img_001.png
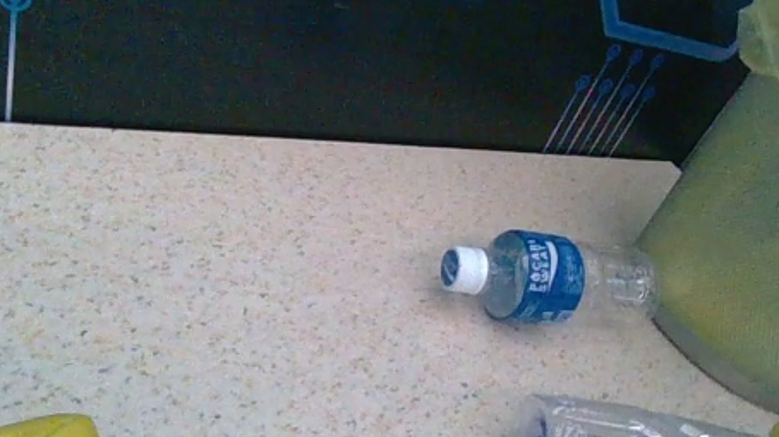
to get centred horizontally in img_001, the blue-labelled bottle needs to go left.
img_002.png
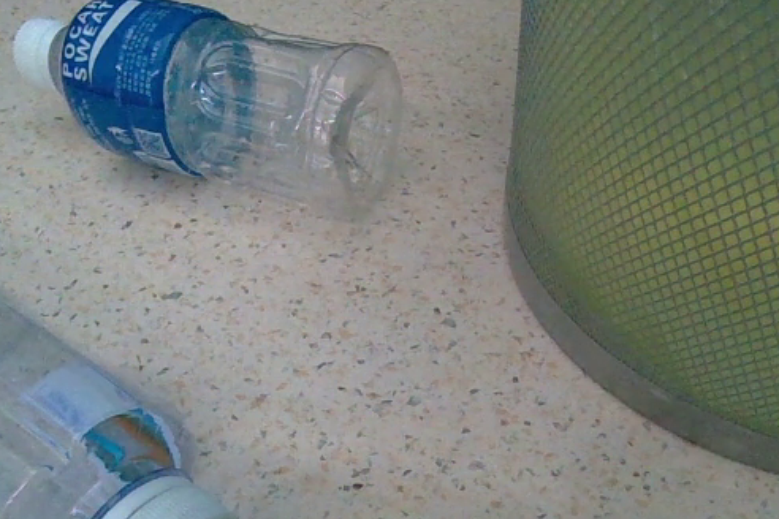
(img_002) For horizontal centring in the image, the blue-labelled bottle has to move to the right.
